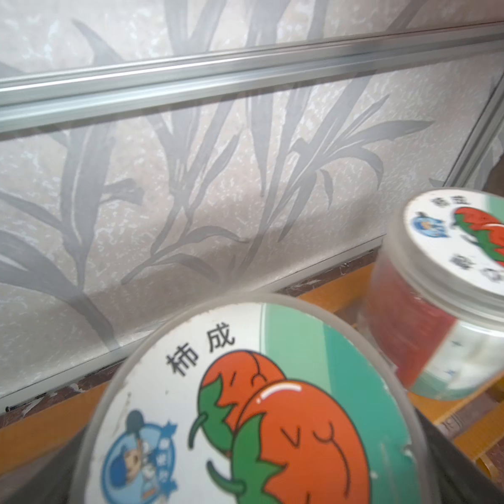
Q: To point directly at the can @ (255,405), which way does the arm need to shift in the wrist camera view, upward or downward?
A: Up
